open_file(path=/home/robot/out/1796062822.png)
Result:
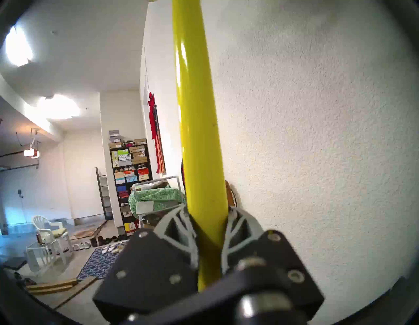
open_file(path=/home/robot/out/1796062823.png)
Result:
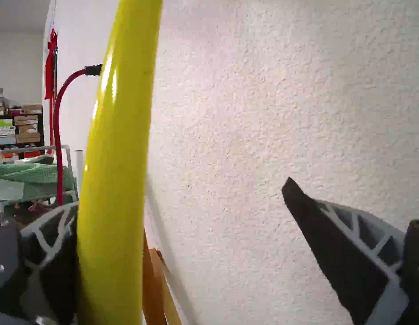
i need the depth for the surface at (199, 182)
0.29 meters, roughly.

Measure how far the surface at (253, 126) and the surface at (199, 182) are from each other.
Close to 0.11 meters.

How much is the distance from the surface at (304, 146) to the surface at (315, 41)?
Roughly 0.09 meters.

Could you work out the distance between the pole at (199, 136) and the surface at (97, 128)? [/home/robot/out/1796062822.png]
I get 6.42 meters.

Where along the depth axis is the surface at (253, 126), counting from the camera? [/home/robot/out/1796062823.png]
Its depth is about 0.21 meters.

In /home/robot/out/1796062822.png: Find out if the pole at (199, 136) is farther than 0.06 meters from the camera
Yep

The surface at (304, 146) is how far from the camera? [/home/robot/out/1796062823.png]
Looks like 0.18 meters.

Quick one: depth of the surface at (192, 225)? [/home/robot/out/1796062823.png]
It's about 0.31 meters away.

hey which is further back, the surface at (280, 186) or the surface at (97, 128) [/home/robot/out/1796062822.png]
Farther: the surface at (97, 128)

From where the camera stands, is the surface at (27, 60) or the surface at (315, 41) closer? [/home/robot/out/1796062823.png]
The surface at (315, 41) is nearer.

